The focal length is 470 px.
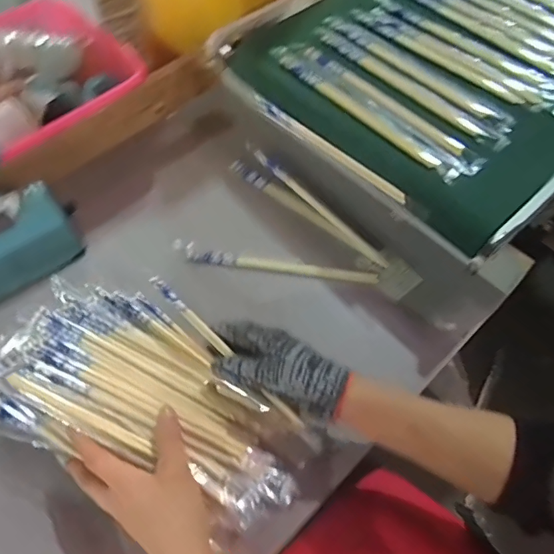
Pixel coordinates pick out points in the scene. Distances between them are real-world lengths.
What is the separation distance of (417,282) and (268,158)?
0.24 metres

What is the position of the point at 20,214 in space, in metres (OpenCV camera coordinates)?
(-0.272, -0.067, 0.499)

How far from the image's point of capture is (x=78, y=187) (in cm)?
62.7

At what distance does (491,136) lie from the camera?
1.637 ft

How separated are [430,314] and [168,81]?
446 millimetres

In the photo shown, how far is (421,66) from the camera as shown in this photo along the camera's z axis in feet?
1.82

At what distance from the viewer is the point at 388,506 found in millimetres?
465

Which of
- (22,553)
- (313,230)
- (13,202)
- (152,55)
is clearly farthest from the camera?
(152,55)

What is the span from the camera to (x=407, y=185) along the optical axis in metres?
0.48

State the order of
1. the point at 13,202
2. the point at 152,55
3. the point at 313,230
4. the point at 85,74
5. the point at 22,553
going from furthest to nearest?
the point at 152,55
the point at 85,74
the point at 313,230
the point at 13,202
the point at 22,553

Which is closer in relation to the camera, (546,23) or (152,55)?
(546,23)

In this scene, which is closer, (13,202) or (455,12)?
(13,202)

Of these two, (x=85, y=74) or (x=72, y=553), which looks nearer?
(x=72, y=553)

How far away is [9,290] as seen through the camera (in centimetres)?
53.5

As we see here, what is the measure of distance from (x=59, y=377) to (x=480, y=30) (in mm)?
632

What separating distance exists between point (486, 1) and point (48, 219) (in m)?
0.61

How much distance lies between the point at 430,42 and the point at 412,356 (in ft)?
1.24

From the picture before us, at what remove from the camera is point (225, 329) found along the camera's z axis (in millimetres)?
460

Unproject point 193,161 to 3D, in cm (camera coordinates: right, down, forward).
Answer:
(-11.0, -15.3, 62.1)

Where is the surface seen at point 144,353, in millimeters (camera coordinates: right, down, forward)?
(-128, 73, 452)

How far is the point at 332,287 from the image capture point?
1.750 ft

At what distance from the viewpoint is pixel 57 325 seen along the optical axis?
462mm

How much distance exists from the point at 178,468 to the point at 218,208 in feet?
1.13
